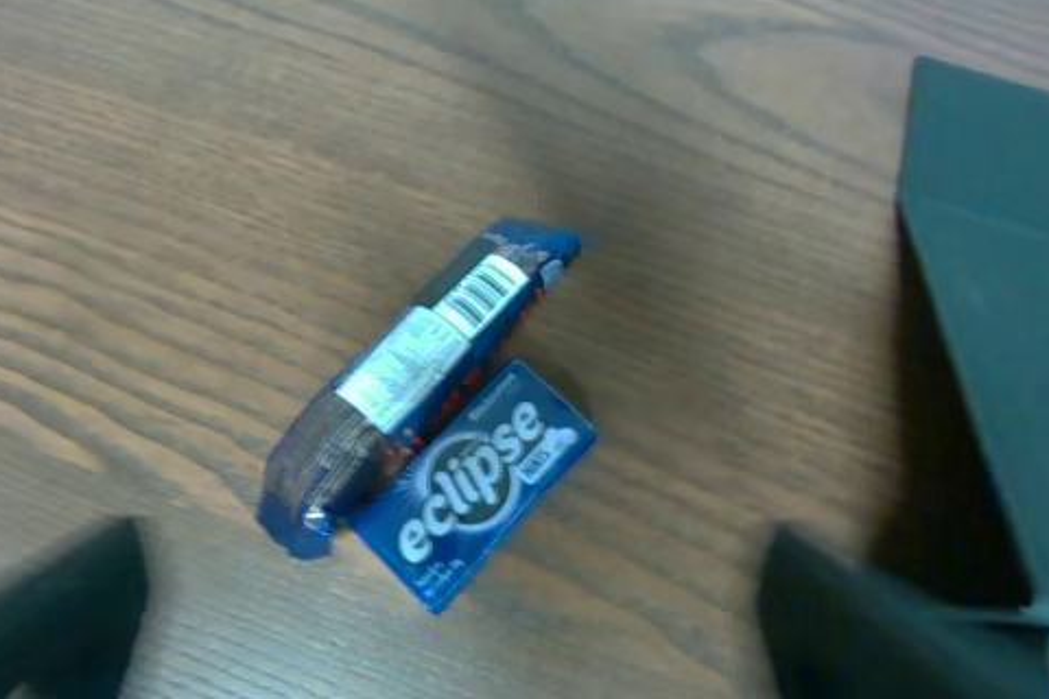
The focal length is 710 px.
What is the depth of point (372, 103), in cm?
29.9
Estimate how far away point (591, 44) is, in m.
0.313
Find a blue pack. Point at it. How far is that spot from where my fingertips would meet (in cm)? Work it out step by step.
Where the fingertips would meet: pixel (440, 559), depth ≈ 9.5 cm
Blue pack: pixel (468, 490), depth ≈ 22.0 cm
Ahead = object depth − fingertip depth = 22.0 − 9.5 = 12.5 cm
Right of the fingertips ≈ 0.8 cm
Down from the fingertips ≈ 2.3 cm
Straight-line distance = √(ahead² + right² + down²) = √(12.5² + 0.8² + 2.3²) = 12.7 cm
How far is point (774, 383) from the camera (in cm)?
25.9
